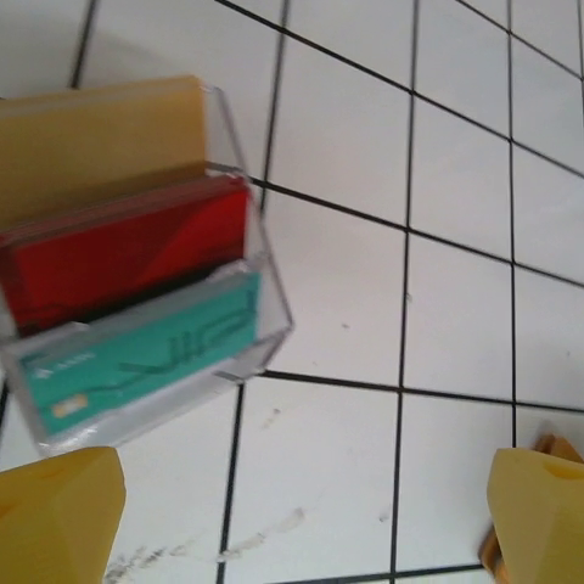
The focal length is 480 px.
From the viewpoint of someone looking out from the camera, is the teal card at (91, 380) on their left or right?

left

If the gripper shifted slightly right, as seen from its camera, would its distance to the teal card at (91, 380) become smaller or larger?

larger

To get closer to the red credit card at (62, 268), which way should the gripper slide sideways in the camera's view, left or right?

left

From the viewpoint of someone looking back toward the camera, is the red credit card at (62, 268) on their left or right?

right

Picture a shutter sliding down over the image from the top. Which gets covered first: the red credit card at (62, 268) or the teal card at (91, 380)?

the red credit card

